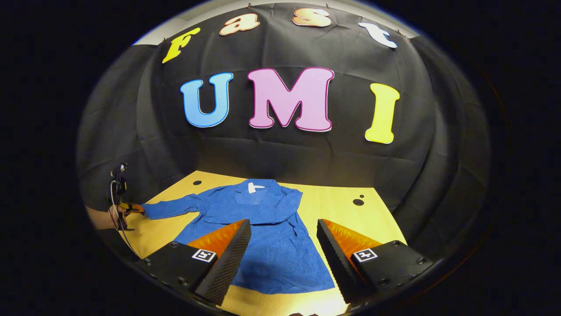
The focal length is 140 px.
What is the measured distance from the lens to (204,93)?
1.732 feet

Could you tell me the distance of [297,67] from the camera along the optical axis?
429mm

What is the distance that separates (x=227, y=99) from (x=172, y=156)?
653 mm

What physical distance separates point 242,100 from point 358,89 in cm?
48.9

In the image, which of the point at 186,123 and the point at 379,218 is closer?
the point at 379,218

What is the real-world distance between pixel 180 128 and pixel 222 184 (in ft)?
1.514

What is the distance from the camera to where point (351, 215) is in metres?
0.462

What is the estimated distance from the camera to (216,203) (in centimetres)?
51.2

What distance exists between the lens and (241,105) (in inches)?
21.55

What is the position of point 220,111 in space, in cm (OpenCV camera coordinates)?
(-28.4, -26.7, 56.8)

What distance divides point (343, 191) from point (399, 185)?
383 millimetres

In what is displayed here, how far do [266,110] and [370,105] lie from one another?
0.439 meters

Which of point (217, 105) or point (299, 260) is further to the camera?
point (217, 105)

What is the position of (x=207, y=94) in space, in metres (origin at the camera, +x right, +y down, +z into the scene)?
(-0.359, -0.367, 0.530)

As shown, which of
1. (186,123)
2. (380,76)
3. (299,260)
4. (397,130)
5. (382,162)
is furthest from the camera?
(186,123)

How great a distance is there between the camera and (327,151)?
0.590 m

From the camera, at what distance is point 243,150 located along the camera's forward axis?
2.191 ft

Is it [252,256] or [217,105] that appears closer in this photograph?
[252,256]

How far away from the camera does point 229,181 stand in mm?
717

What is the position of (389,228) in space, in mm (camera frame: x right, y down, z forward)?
(405, 284, 346)

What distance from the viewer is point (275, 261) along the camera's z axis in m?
0.276

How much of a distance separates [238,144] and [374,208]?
71.6cm

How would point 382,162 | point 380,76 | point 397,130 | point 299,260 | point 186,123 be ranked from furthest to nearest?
point 186,123, point 382,162, point 397,130, point 380,76, point 299,260
